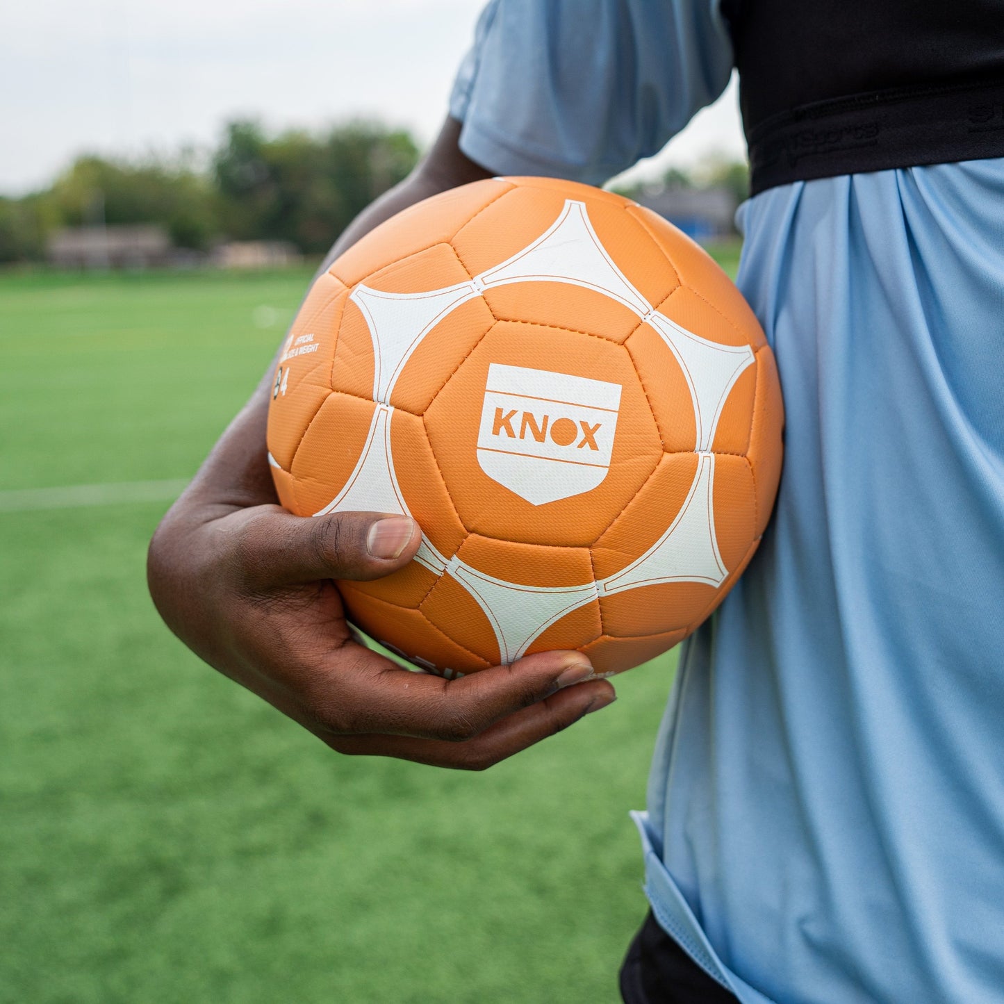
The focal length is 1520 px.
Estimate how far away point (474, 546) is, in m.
0.590
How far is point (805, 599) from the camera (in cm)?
61.8
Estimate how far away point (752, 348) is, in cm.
62.2
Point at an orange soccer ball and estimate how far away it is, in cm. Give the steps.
Pixel: (533, 423)
Opposite edges: (324, 274), (738, 571)
Size in pixels = sqrt((738 - 324)**2 + (571 - 274)**2) = 510 px
Real size ~ 20.3 cm
Distance from the camera = focal length * real size / size in pixels = 1520 * 20.3 / 510 = 60.5 cm
